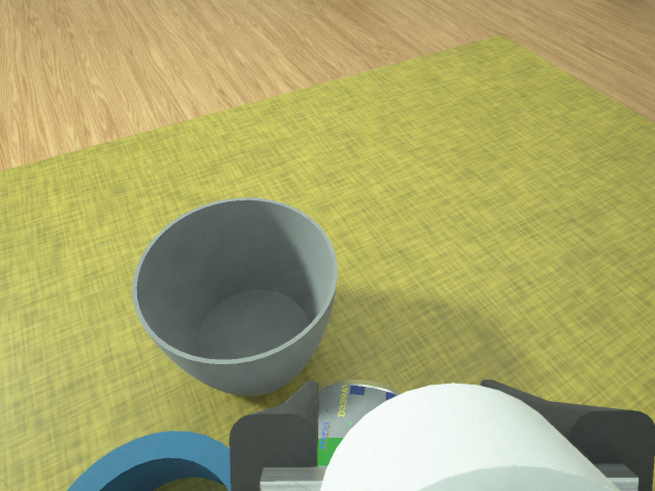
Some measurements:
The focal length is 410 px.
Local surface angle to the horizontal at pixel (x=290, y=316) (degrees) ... 0
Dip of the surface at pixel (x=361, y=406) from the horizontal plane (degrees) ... 5
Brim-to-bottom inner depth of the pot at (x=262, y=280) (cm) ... 8.0
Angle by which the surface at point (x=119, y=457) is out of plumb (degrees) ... 90
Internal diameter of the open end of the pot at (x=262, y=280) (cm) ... 10.2
